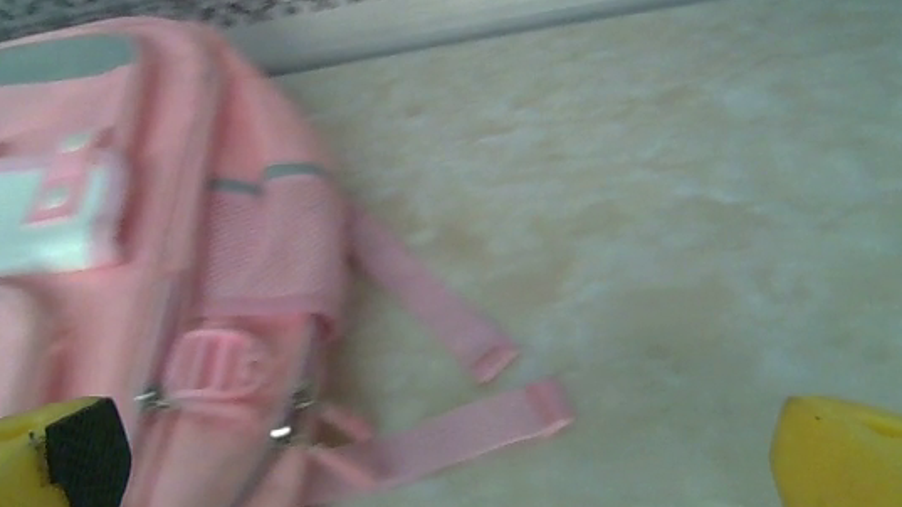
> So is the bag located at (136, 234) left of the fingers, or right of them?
Left
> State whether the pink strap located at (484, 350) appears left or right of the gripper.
Right
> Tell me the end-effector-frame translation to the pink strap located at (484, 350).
2.0 cm to the right, 15.0 cm down, 19.6 cm forward
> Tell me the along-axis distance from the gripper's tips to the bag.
19.1 cm
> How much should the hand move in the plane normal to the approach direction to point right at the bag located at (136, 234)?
14.0 cm to the left, 7.9 cm down
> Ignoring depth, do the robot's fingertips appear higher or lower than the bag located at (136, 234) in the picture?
Lower
